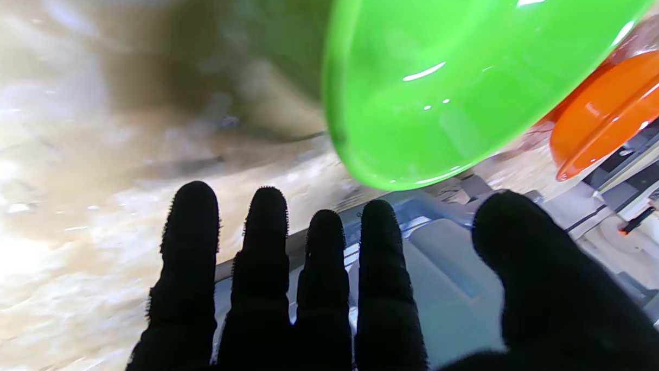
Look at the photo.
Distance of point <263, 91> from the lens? 5.6 inches.
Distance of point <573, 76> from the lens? 6.4 inches.
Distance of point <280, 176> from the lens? 7.8 inches.
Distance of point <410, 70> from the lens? 6.6 inches.
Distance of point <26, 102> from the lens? 4.0 inches.
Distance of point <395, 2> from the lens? 5.4 inches.
